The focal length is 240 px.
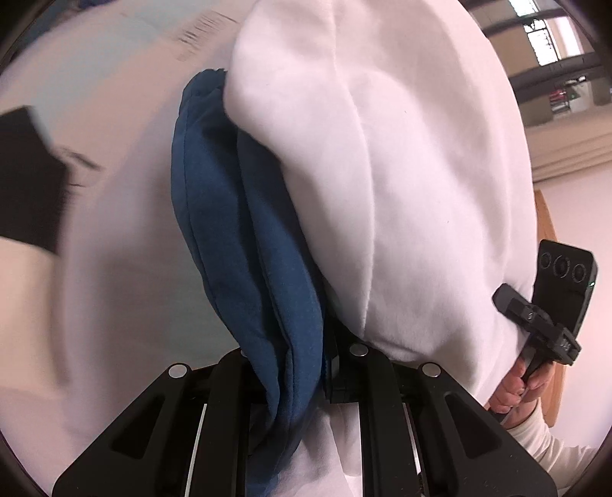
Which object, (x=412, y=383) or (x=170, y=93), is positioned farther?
(x=170, y=93)

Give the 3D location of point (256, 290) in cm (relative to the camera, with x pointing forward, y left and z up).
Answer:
(6.9, 1.5, -1.1)

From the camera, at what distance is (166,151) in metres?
0.256

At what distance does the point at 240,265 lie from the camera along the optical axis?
0.068 metres

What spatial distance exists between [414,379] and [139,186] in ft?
1.031

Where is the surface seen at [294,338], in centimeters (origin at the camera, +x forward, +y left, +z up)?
(6.8, 0.4, -2.5)

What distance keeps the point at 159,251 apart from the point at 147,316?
0.074 m

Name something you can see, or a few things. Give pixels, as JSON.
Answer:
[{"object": "white fabric", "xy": [402, 172]}]

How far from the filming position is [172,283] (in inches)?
9.14

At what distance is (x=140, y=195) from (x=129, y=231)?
1.87 inches

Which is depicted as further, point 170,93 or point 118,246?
point 170,93

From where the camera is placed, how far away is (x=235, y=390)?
59mm

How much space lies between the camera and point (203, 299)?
0.251 meters

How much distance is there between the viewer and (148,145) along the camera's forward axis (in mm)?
240

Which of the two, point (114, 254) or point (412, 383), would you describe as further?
point (114, 254)

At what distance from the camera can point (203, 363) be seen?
0.231 m

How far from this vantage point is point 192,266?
252 mm
